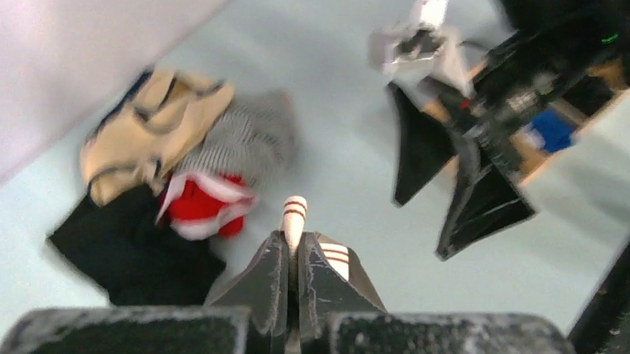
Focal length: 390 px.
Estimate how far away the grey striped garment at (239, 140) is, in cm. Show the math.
Real size ~ 11.3 cm
Edges: (217, 121), (278, 174)
Apparent size = sqrt((278 - 217)**2 + (174 - 121)**2) = 81 px
Distance from the camera = focal length * real size / apparent size = 390 * 11.3 / 81 = 54.4 cm
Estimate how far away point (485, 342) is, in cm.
3.3
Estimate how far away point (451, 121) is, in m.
0.27
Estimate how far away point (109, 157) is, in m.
0.55
